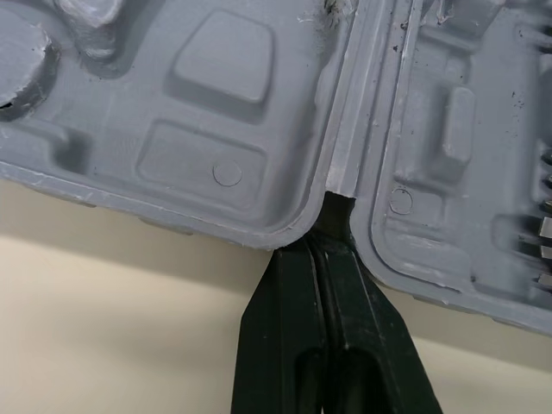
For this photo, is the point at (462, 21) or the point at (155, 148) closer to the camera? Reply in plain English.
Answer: Should be the point at (155, 148).
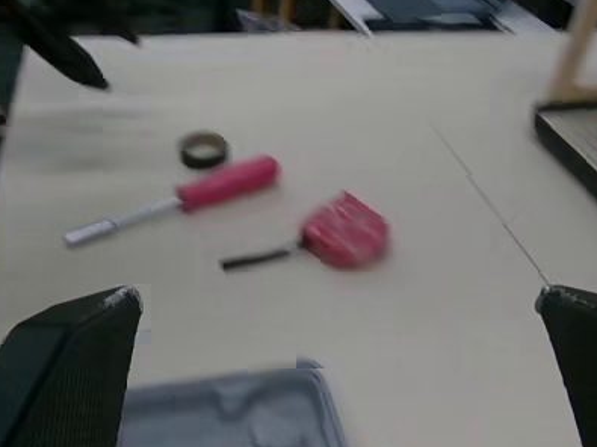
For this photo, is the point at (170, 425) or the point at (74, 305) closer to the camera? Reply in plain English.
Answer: Should be the point at (74, 305).
